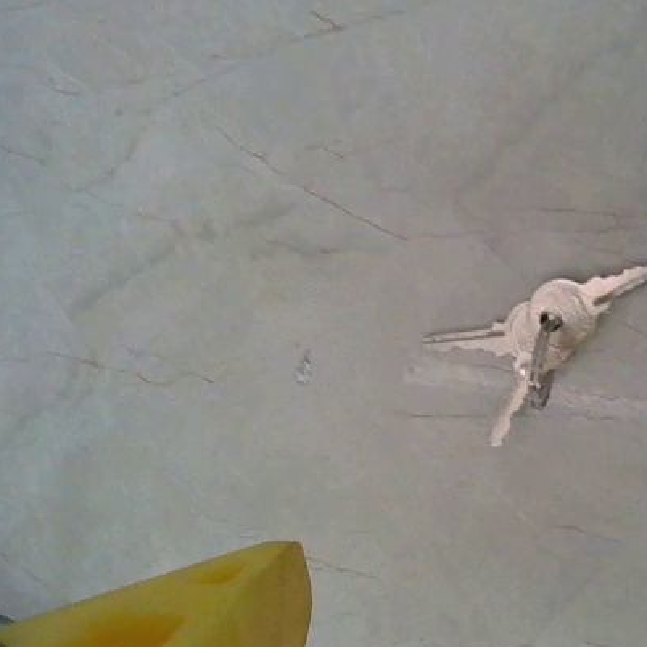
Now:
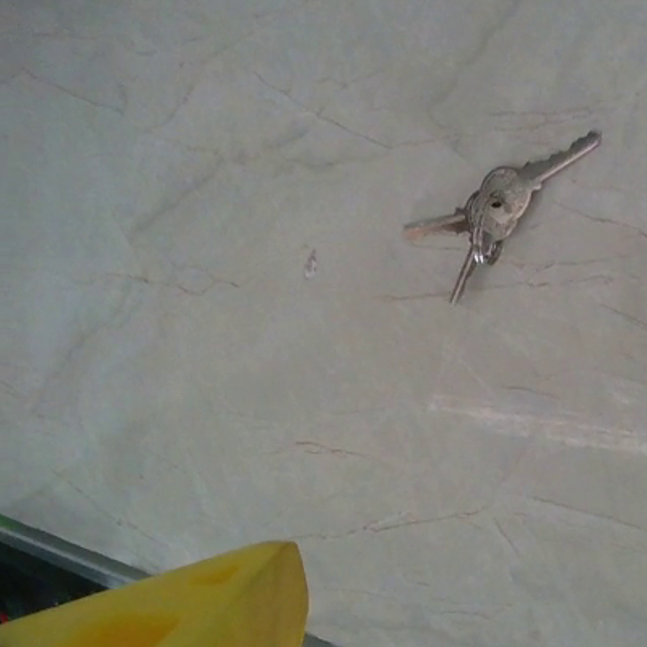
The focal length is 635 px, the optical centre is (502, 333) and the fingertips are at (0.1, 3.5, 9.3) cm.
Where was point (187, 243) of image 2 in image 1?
[143, 327]
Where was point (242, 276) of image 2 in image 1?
[216, 370]
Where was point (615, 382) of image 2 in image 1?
out of view
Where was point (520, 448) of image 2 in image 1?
[571, 590]
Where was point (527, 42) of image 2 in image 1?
[594, 122]
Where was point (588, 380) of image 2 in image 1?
out of view
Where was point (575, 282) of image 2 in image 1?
out of view
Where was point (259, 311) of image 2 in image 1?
[241, 412]
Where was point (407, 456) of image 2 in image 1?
[431, 584]
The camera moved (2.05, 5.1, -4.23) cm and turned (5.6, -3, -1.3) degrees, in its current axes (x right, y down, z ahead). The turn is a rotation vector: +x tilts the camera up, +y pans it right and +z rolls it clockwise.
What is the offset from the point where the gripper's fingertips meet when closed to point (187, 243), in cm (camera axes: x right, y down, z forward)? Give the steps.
In image 1: (143, 327)
Lens distortion: small
Without the rotation = (143, 327) rotated by (-5.6, 3, 1.3) degrees = (184, 381)
Shift in y = 381 − 243 = 138 px
Pixels from centre = 381 − 333 = 48 px
Depth = (focal length × move down − pixels from centre × move ahead) / shift = (635 × 5.1 − 48 × (-4.23)) / 138 = (3238.5 − (-203.04)) / 138 = 3441.54 / 138 = 24.9 cm
Right of the camera ≈ -12.5 cm
Down from the camera ≈ -3.6 cm
Offset = (right, down, depth) − fingertips = (-12.5, -3.6, 24.9) − (0.1, 3.5, 9.3) = (-12.6, -7.1, 15.6) cm
Between the fingers? no
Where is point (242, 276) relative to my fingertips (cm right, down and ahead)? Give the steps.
In image 1: (216, 370)
Lens distortion: small
Without the rotation = (216, 370) rotated by (-5.6, 3, 1.3) degrees = (251, 425)
Shift in y = 425 − 276 = 149 px
Pixels from centre = 425 − 333 = 92 px
Depth = (focal length × move down − pixels from centre × move ahead) / shift = (635 × 5.1 − 92 × (-4.23)) / 149 = (3238.5 − (-389.16)) / 149 = 3627.66 / 149 = 24.3 cm
Right of the camera = (x − centre x) × depth / focal length = (242 − 502) × 24.3 / 635 = -9.9 cm
Down from the camera = (y − centre y) × depth / focal length = (276 − 333) × 24.3 / 635 = -2.2 cm
Offset = (right, down, depth) − fingertips = (-9.9, -2.2, 24.3) − (0.1, 3.5, 9.3) = (-10.0, -5.7, 15.0) cm
Between the fingers? no
